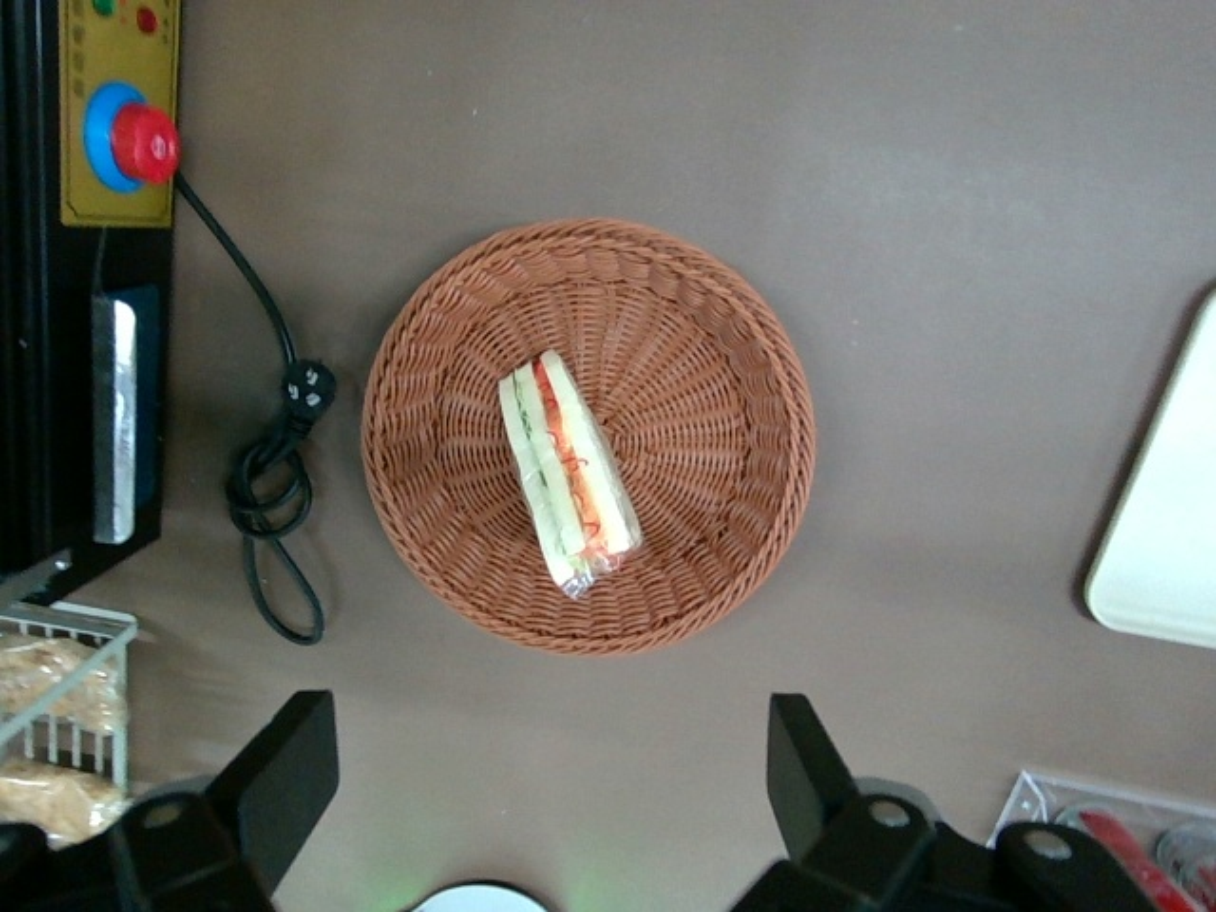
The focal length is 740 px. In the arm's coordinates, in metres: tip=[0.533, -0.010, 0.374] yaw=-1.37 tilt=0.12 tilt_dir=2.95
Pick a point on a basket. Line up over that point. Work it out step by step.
Basket: pixel (722, 380)
Going straight down, the gripper lands at: (614, 403)
Offset right in the picture ≈ 0.073 m
Offset up in the picture ≈ 0.015 m
Picture right, in the arm's axes = (cos(yaw), sin(yaw)) = (cos(-1.37), sin(-1.37)) = (0.199, -0.980)
Picture up, in the arm's axes = (-sin(yaw), cos(yaw)) = (0.980, 0.199)
Move = offset right × picture right + offset up × picture up = 0.073 × (0.199, -0.980) + 0.015 × (0.980, 0.199) = (0.029, -0.069) m
Target = tip + move = (0.533, -0.010) + (0.029, -0.069) = (0.562, -0.079) m
Length of the move = √(0.029² + (-0.069)²) = 0.075 m
Lined up before the move (within 0.02 m)? 0.075 ≥ 0.02, so no
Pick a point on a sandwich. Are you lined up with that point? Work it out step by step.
Sandwich: pixel (567, 477)
Going straight down, the gripper lands at: (614, 403)
Offset right in the picture ≈ -0.026 m
Offset up in the picture ≈ -0.031 m
Picture right, in the arm's axes = (cos(yaw), sin(yaw)) = (cos(-1.37), sin(-1.37)) = (0.199, -0.980)
Picture up, in the arm's axes = (-sin(yaw), cos(yaw)) = (0.980, 0.199)
Move = offset right × picture right + offset up × picture up = -0.026 × (0.199, -0.980) + (-0.031) × (0.980, 0.199) = (-0.036, 0.019) m
Target = tip + move = (0.533, -0.010) + (-0.036, 0.019) = (0.497, 0.009) m
Length of the move = √((-0.036)² + 0.019²) = 0.041 m
Lined up (within 0.02 m)? 0.041 ≥ 0.02, so no
